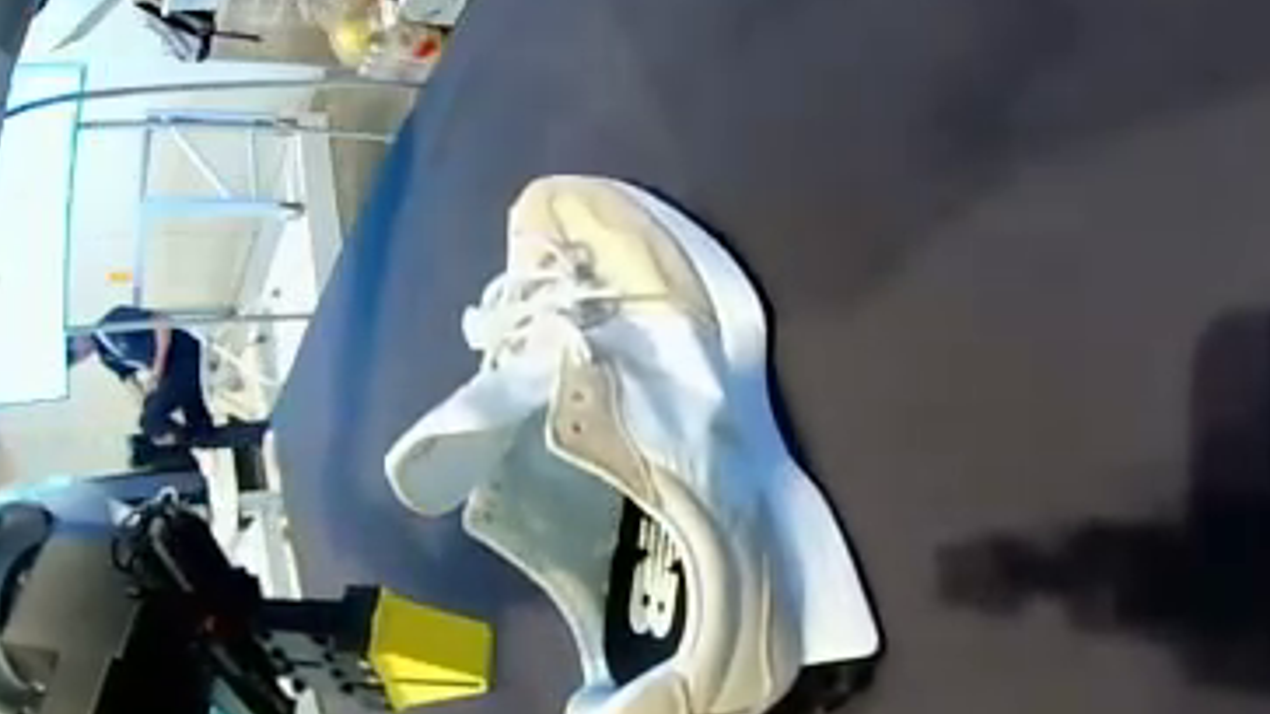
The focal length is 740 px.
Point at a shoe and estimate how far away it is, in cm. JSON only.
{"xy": [607, 453], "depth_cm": 26.1}
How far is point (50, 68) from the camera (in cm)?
159.5
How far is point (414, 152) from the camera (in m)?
0.615
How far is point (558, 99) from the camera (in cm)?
42.9
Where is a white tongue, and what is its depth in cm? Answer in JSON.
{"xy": [446, 456], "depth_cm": 28.4}
